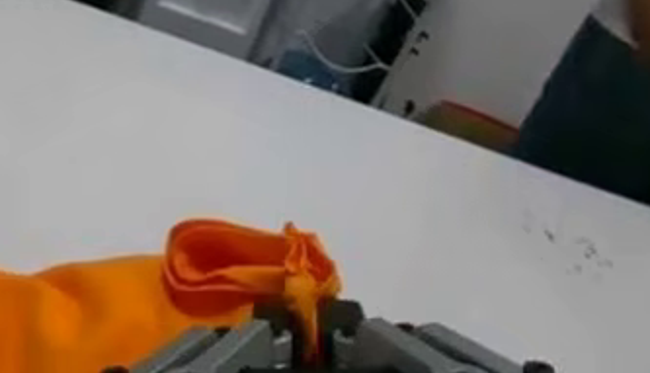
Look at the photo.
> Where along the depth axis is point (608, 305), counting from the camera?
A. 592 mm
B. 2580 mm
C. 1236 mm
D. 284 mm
A.
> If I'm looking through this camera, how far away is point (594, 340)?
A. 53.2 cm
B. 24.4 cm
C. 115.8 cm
A.
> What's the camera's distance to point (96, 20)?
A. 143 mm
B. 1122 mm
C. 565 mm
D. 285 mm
C.
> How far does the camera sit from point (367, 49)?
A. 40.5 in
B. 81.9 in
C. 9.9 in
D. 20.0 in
B.
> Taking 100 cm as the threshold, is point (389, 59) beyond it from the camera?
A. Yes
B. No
A.
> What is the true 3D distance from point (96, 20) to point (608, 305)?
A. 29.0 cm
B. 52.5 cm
B.
